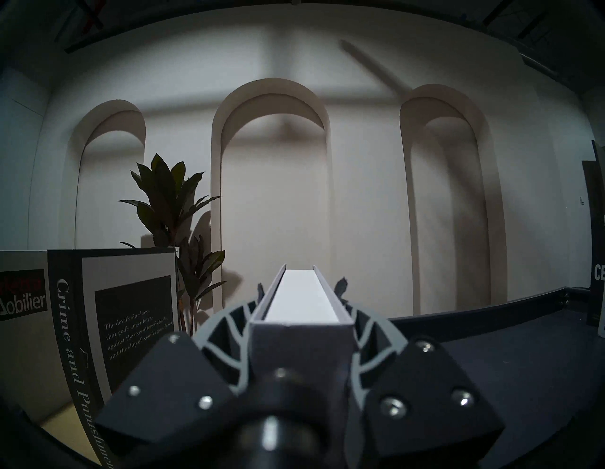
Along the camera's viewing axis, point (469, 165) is 1.7 m out.
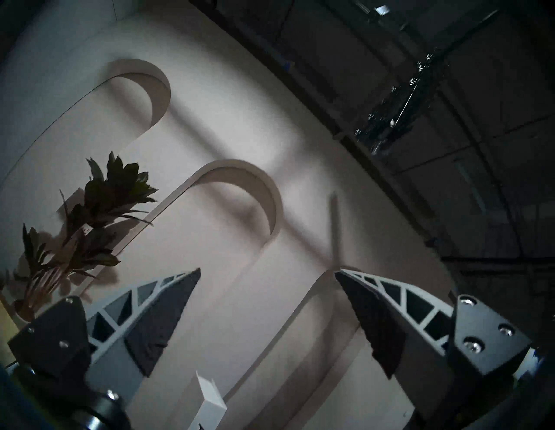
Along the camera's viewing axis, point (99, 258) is 1.2 m out.
